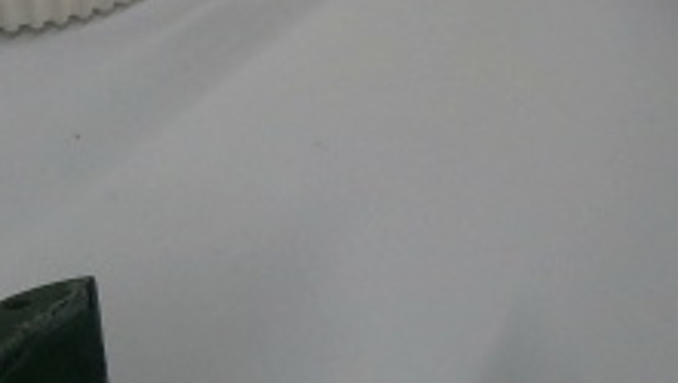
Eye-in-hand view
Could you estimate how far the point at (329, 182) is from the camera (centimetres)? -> 19.1
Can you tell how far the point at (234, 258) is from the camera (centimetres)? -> 16.8
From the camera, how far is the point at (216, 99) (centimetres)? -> 20.8
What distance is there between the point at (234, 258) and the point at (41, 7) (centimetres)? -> 10.2
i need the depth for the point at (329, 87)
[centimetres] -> 21.9
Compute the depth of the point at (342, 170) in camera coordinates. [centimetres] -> 19.4
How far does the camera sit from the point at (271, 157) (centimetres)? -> 19.4
